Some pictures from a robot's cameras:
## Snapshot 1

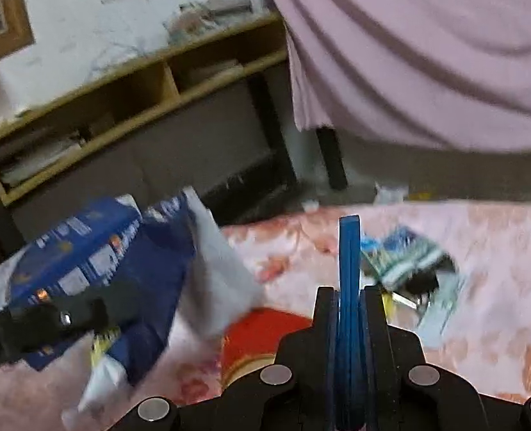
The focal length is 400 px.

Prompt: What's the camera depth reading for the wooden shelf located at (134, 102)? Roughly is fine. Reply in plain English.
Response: About 1.11m.

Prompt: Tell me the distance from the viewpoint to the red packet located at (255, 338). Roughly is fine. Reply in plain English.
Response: Around 0.22m.

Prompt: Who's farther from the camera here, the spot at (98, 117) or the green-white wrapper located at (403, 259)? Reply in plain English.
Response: The spot at (98, 117).

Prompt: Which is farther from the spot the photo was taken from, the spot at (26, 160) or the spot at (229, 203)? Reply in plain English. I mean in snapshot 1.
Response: Farther: the spot at (229, 203)

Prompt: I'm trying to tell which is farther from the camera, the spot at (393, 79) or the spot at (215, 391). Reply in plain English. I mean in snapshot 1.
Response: It's the spot at (393, 79).

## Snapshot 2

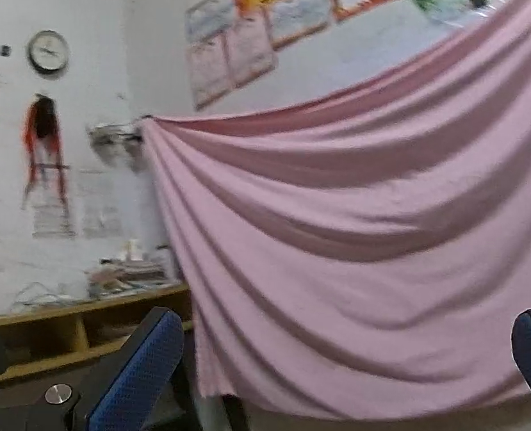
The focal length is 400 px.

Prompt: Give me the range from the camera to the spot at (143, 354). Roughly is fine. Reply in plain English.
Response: 0.10m from the camera.

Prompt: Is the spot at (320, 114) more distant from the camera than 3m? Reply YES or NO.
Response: NO

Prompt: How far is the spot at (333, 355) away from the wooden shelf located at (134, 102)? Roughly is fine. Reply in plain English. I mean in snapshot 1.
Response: It's about 1.16m.

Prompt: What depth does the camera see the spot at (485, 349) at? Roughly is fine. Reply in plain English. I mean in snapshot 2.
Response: It's 0.83m away.

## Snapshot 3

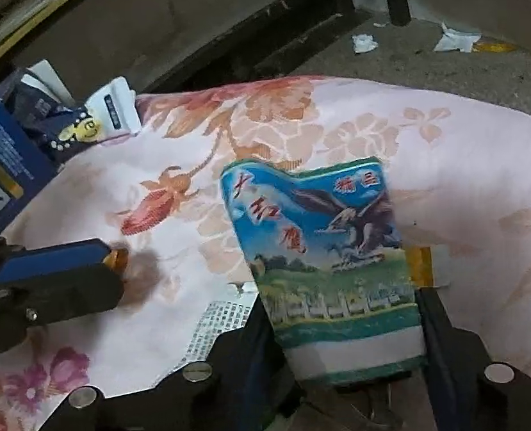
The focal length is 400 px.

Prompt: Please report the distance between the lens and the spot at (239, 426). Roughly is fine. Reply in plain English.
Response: Its depth is about 0.07m.

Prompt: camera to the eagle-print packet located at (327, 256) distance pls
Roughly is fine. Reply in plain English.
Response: Maybe 0.10m.

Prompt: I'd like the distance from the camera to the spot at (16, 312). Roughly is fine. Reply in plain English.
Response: The camera is 0.12m from the spot at (16, 312).

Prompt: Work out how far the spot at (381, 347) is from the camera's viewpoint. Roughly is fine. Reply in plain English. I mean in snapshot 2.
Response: That's 0.98m.

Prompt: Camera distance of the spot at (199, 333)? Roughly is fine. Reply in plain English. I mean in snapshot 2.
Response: 1.30m.

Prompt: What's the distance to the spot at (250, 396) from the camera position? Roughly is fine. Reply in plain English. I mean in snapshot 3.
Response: About 0.08m.

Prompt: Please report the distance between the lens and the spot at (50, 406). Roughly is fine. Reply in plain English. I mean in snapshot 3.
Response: 0.13m from the camera.

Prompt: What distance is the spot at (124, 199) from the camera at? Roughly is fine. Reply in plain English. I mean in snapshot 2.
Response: 1.64m from the camera.

